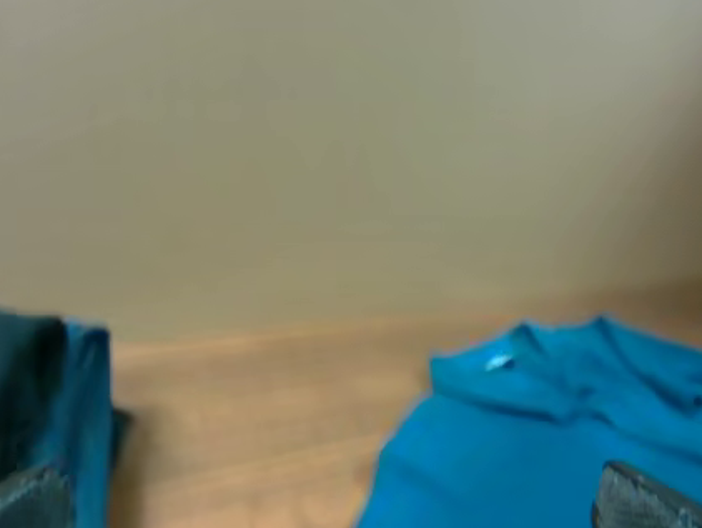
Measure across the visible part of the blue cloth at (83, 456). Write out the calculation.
Real size ≈ 5.3 cm
Opposite edges: (32, 453), (112, 459)
Apparent size = √((112 − 32)² + (459 − 453)²) = 80 px
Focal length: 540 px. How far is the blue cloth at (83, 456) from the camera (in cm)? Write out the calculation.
Distance from the camera = focal length × real size / apparent size = 540 × 5.3 / 80 = 35.8 cm
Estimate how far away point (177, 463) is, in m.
0.427
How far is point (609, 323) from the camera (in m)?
0.644
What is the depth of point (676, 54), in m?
0.673
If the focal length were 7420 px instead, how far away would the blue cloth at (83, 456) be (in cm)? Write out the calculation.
Distance from the camera = focal length × real size / apparent size = 7420 × 5.3 / 80 = 491.6 cm
